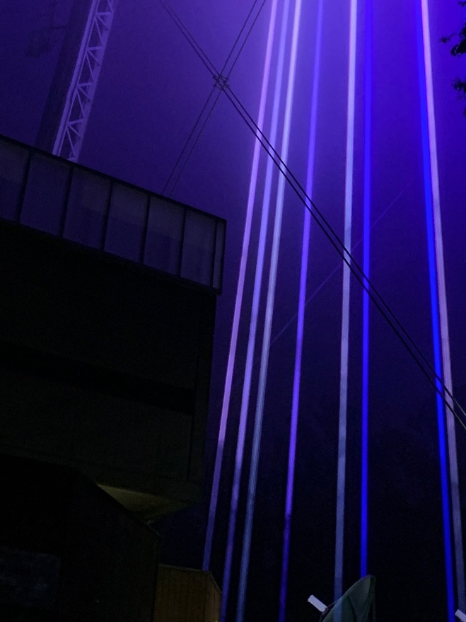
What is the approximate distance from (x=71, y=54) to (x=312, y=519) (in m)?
44.9

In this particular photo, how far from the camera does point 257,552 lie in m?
66.5

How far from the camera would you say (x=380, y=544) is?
68.9 m

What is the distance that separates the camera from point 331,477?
72213 millimetres

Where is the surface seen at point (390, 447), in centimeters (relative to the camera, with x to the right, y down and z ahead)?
(1319, 1109, 7415)

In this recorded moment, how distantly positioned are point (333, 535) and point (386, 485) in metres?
6.70

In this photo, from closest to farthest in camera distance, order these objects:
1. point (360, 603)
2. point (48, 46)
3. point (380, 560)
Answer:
point (360, 603) → point (48, 46) → point (380, 560)

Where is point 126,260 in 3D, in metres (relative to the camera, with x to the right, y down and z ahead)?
(-2.67, -1.35, 22.94)

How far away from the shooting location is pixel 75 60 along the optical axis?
3430 centimetres

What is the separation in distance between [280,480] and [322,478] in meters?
3.96

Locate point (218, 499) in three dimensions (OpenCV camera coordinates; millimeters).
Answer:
(-785, 13488, 67873)

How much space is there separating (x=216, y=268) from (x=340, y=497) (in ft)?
159

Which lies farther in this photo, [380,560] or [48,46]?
[380,560]

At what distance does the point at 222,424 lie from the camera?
67439mm

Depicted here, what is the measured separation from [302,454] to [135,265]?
5180cm

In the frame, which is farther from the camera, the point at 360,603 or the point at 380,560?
the point at 380,560

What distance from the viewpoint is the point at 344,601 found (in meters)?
21.9

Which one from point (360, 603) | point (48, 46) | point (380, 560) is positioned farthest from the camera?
point (380, 560)

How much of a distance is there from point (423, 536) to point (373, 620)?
156ft

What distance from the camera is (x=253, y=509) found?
68.6m

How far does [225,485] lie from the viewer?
225 ft

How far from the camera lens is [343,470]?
234ft
